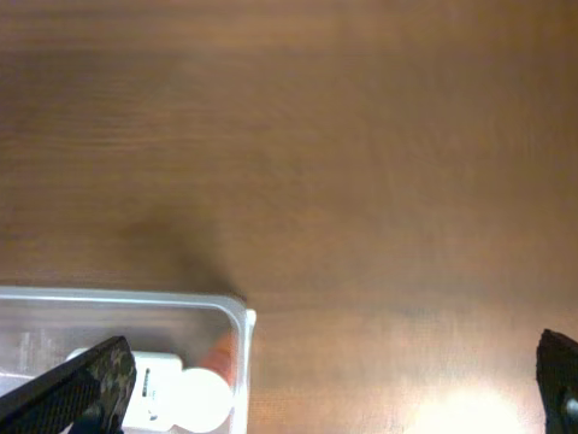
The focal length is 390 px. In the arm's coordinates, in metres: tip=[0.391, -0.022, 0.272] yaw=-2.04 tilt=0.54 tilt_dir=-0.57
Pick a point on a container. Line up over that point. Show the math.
Container: at (12, 327)
Spot straight below the gripper: (303, 285)
Offset right in the picture ≈ -0.269 m
Offset up in the picture ≈ -0.040 m
Picture right, in the arm's axes = (cos(yaw), sin(yaw)) = (cos(-2.04), sin(-2.04)) = (-0.452, -0.892)
Picture up, in the arm's axes = (-sin(yaw), cos(yaw)) = (0.892, -0.452)
Move = offset right · picture right + offset up · picture up = -0.269 · (-0.452, -0.892) + (-0.040) · (0.892, -0.452) = (0.086, 0.258) m
Goal = tip + move = (0.391, -0.022) + (0.086, 0.258) = (0.477, 0.236) m
Length of the move = √(0.086² + 0.258²) = 0.272 m
Lined up before moving (within 0.02 m)? 0.272 ≥ 0.02, so no
